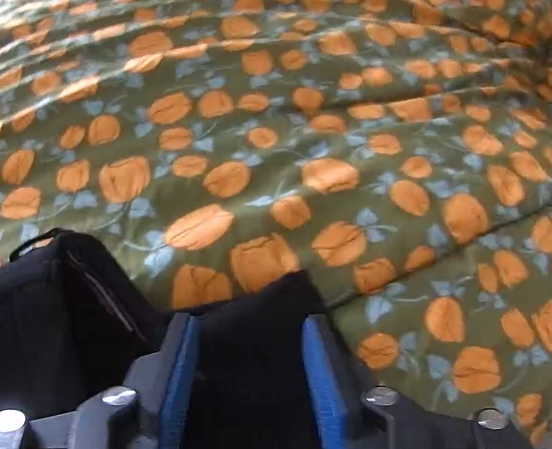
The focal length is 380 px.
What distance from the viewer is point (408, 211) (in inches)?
13.05

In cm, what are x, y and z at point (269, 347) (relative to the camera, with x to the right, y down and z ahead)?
(-0.3, 8.0, 23.6)

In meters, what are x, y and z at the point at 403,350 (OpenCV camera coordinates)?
(0.100, 0.096, 0.267)

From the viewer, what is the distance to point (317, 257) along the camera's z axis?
301 millimetres

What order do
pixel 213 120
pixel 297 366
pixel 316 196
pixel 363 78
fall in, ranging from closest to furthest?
pixel 297 366 → pixel 316 196 → pixel 213 120 → pixel 363 78

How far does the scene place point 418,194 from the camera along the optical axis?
13.52 inches

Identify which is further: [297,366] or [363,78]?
[363,78]

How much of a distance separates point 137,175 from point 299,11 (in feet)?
1.258

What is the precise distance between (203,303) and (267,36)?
1.226 ft

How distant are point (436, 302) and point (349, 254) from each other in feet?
0.283

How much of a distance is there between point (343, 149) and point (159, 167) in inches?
7.25

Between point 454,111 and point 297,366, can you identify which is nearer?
point 297,366

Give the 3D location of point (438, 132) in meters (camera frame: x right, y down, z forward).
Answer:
(0.187, -0.104, 0.394)

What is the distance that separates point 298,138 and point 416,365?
0.247 metres

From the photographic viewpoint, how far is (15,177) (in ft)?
1.038

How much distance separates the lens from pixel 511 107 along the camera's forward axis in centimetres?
45.4

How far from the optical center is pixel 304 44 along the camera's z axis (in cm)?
45.5

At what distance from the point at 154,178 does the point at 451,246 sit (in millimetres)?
282

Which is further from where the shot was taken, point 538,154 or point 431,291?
point 538,154

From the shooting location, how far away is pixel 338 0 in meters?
0.537

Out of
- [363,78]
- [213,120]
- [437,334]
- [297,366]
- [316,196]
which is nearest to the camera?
[297,366]

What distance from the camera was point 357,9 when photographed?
53.1 cm

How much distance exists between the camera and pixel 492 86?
1.514 feet
